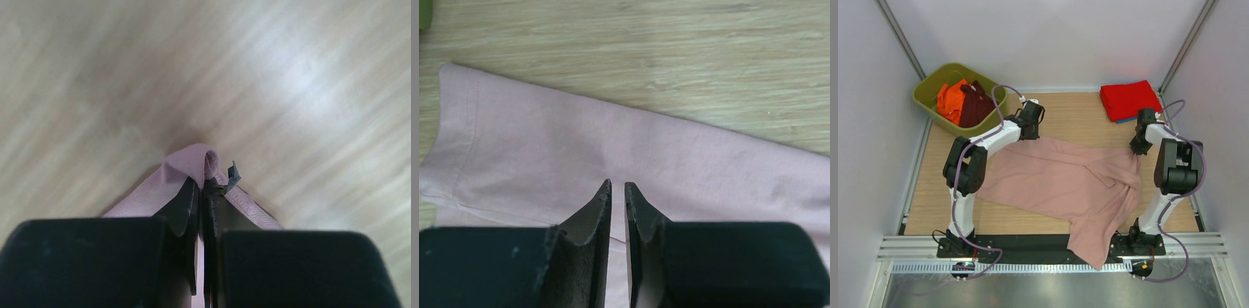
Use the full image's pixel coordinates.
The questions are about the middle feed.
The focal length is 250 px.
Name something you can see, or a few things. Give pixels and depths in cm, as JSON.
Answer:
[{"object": "pink cloth", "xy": [579, 148], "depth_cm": 19.4}]

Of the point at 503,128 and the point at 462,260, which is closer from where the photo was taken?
the point at 462,260

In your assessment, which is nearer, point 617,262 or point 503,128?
point 503,128

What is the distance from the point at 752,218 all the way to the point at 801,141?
7.3cm

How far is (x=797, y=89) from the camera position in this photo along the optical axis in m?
0.190

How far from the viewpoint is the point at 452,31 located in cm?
17.6

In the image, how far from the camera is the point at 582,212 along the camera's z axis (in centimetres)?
9.5

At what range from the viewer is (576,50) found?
0.181 metres

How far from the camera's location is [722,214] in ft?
0.679

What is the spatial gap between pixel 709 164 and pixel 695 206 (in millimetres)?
37

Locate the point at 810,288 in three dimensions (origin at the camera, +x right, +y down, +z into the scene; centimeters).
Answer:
(2.2, 1.6, 2.9)

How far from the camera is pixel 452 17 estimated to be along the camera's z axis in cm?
17.4

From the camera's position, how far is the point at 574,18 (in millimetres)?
177

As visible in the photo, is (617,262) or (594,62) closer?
(594,62)

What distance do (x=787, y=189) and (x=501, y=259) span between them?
8.95 inches

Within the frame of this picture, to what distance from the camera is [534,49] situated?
18.0cm

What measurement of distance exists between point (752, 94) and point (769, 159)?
0.054m

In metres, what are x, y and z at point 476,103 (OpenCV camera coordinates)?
(-0.110, -0.039, 0.186)
